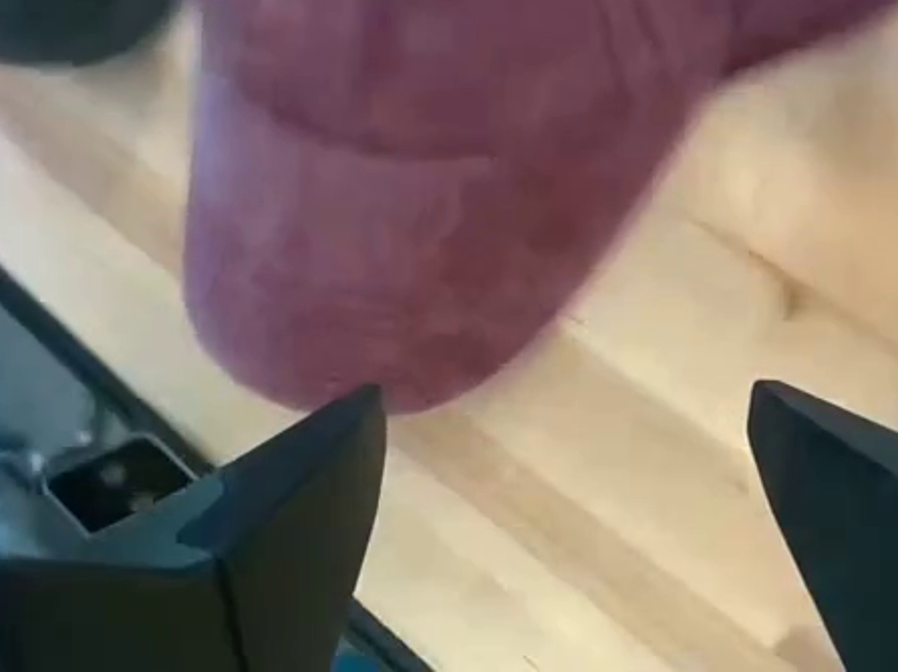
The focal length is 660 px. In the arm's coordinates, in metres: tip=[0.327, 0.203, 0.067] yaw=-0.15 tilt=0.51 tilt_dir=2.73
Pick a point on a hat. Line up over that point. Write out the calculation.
Hat: pixel (484, 149)
Going straight down, the gripper lands at: (695, 321)
Error right in the image ~ -0.049 m
Error up in the image ~ 0.044 m
Image right, in the arm's axes = (cos(yaw), sin(yaw)) = (cos(-0.15), sin(-0.15)) = (0.989, -0.149)
Image up, in the arm's axes = (-sin(yaw), cos(yaw)) = (0.149, 0.989)
Move = error right * image right + error up * image up = -0.049 * (0.989, -0.149) + 0.044 * (0.149, 0.989) = (-0.042, 0.051) m
New position = tip + move = (0.327, 0.203) + (-0.042, 0.051) = (0.285, 0.254) m
Distance to move = sqrt((-0.042)**2 + 0.051**2) = 0.066 m
Already lined up (within 0.02 m)? 0.066 >= 0.02, so no
